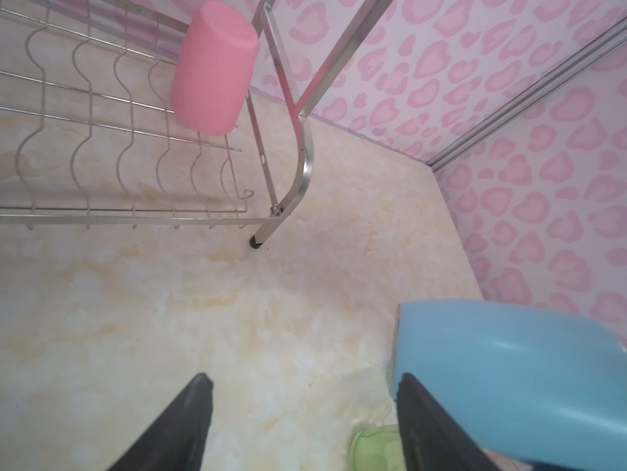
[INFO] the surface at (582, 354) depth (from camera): 14.0 centimeters.
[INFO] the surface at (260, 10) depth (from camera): 32.6 centimeters.
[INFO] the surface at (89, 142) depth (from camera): 28.8 centimeters.
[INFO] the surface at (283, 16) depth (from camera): 42.7 centimeters.
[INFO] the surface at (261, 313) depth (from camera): 32.9 centimeters.
